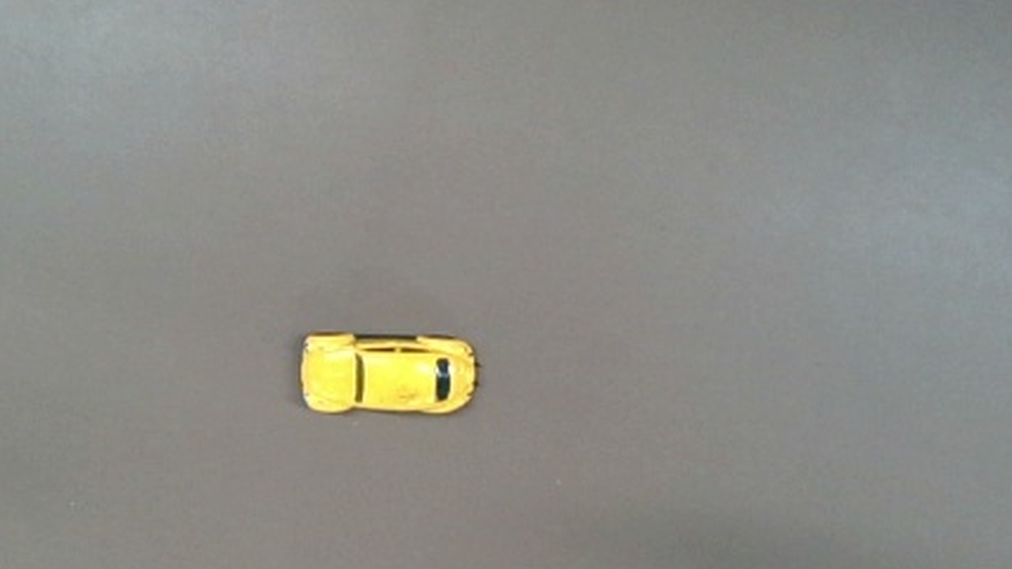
The longest visible dimension of the yellow beetle car @ x=378, y=371 is 11 centimetres.
Edge to edge, the yellow beetle car @ x=378, y=371 spans 4 centimetres.
